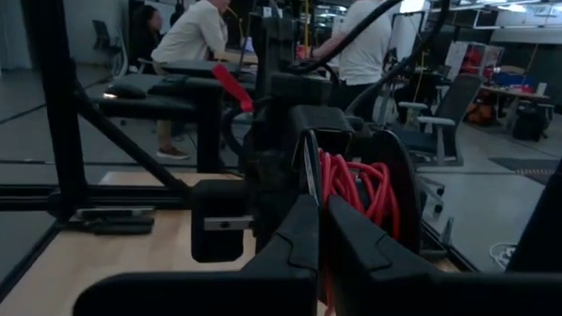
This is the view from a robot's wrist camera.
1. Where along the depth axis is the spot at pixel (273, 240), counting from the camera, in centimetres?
7.0 centimetres.
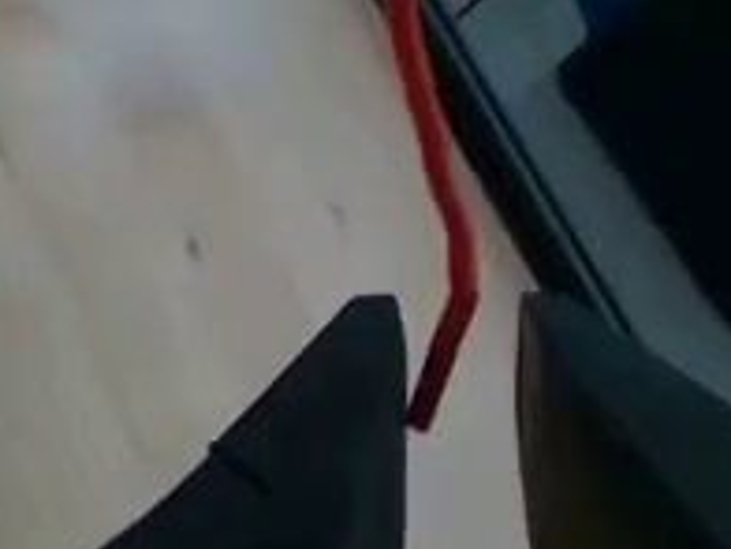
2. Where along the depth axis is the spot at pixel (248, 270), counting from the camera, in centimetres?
39.6 centimetres.
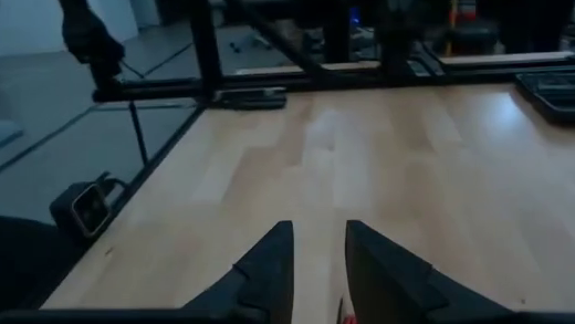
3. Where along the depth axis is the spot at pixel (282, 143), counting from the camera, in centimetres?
52.9 centimetres.
